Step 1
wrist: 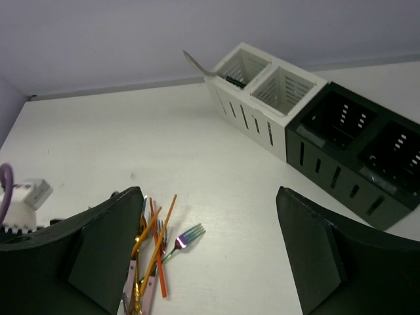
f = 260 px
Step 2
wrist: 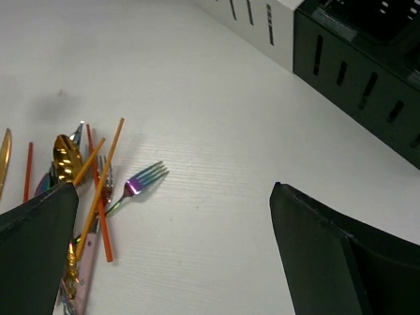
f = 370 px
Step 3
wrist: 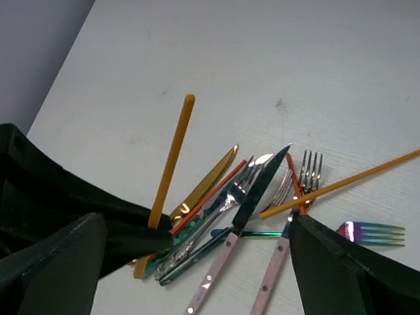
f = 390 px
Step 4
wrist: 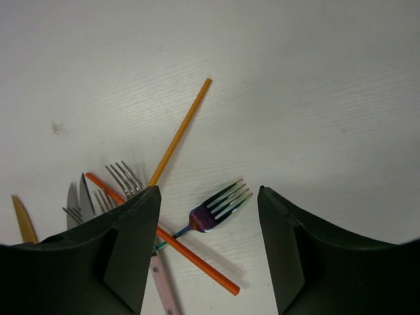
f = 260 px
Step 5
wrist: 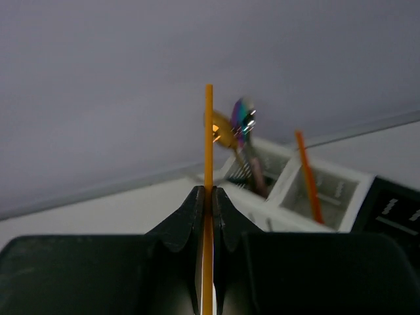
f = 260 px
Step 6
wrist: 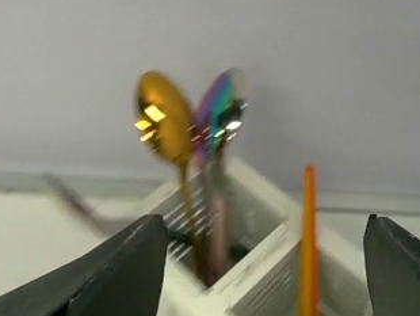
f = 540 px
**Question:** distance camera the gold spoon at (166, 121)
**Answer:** 37.2 centimetres.

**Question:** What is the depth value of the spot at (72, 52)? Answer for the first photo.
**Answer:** 67.2 centimetres, roughly.

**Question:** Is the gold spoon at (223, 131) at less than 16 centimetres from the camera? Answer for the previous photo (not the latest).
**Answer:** no

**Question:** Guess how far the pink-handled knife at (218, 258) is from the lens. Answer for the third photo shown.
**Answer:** It's 44.3 centimetres away.

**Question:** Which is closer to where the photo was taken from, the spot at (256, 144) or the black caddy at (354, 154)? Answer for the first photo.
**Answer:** That would be the black caddy at (354, 154).

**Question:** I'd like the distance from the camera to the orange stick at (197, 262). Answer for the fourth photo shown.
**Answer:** Around 23.9 centimetres.

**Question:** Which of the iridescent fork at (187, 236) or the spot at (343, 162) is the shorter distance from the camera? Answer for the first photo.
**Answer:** The spot at (343, 162), I think.

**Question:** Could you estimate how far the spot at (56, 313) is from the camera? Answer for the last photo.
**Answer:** Roughly 8.2 centimetres from the viewpoint.

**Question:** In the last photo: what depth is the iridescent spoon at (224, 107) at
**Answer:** 38.0 centimetres.

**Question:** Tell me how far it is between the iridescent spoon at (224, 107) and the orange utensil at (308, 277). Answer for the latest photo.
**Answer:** 13.0 centimetres

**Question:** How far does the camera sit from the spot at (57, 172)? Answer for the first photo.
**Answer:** Close to 65.1 centimetres.

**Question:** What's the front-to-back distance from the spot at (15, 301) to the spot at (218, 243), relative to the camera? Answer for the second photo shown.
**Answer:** 34.0 centimetres, approximately.

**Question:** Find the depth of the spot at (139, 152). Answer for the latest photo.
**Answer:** Somewhere near 53.8 centimetres.

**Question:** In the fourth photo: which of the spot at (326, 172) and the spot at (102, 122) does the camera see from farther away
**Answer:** The spot at (102, 122) is the farther one.

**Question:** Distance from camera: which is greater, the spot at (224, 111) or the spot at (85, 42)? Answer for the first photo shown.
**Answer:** The spot at (85, 42), by depth.

